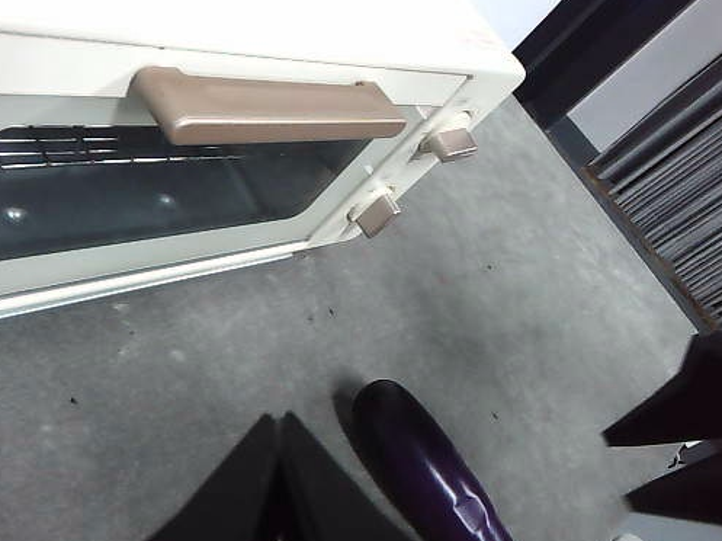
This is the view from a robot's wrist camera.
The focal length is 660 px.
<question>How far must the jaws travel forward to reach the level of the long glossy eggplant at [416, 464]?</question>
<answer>241 millimetres</answer>
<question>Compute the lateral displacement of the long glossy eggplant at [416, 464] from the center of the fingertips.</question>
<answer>right by 84 millimetres</answer>
